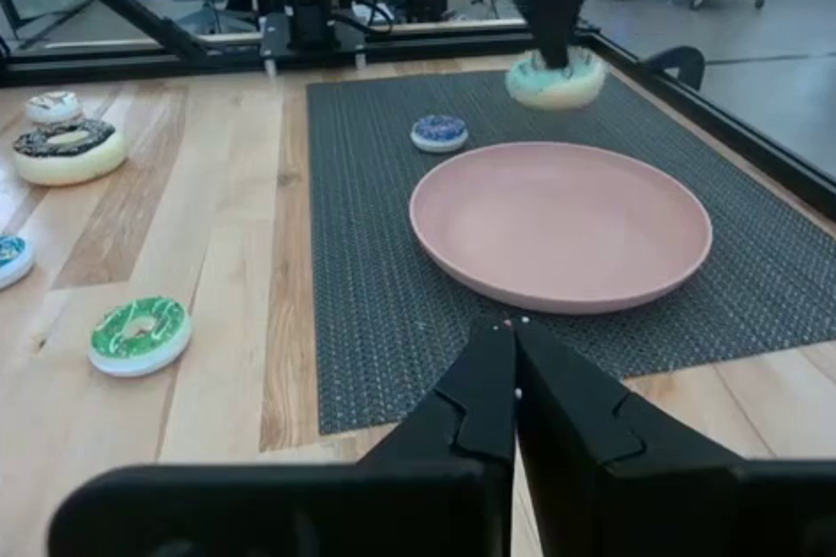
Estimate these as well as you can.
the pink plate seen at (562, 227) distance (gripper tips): 11.8 inches
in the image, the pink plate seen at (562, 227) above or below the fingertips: above
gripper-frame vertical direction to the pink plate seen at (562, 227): down
